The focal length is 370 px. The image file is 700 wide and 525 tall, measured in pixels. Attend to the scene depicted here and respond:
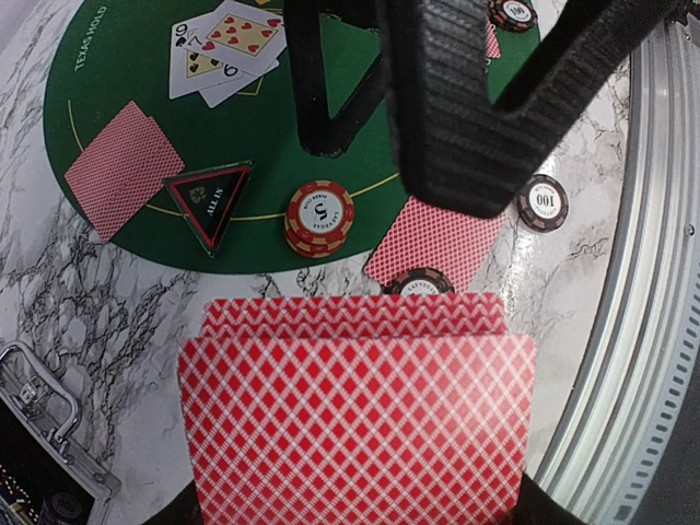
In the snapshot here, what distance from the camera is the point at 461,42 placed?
35mm

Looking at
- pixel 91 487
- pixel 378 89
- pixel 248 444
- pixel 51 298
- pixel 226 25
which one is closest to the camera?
pixel 248 444

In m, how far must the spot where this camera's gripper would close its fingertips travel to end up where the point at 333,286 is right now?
0.15

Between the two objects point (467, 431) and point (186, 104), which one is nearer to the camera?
point (467, 431)

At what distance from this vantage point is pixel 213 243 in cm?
23.1

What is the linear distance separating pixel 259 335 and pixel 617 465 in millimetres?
314

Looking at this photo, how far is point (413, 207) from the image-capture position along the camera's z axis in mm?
236

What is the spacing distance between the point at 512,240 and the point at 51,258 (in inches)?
14.23

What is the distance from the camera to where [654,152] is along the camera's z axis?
0.24m

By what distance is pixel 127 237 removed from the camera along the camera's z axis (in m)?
0.23

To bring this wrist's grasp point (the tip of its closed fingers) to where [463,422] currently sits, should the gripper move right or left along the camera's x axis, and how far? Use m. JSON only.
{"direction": "right", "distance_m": 0.017}

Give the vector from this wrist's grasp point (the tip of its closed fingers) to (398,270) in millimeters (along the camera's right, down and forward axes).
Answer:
(26, -53, 139)

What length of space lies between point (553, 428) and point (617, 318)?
0.315 feet

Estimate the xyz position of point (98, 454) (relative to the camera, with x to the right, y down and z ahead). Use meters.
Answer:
(-0.206, 0.148, 0.221)

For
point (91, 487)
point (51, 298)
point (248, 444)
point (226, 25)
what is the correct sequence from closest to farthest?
point (248, 444) < point (91, 487) < point (51, 298) < point (226, 25)

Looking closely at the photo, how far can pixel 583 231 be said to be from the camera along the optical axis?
0.781ft

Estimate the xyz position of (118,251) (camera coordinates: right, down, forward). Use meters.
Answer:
(-0.178, -0.014, 0.236)

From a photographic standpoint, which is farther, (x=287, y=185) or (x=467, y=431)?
(x=287, y=185)

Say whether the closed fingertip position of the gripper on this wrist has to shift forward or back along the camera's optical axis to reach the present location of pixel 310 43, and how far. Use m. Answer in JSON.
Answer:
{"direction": "forward", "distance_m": 0.023}

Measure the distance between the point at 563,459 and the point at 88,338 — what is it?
1.226ft

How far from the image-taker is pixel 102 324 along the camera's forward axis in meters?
0.23

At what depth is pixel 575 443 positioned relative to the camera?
22.3 cm

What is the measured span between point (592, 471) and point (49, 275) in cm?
46.8

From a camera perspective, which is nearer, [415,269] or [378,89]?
[378,89]

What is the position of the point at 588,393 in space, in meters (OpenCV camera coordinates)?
(0.173, 0.092, 0.227)

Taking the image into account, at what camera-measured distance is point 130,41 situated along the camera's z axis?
254mm

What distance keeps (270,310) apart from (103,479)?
0.27 meters
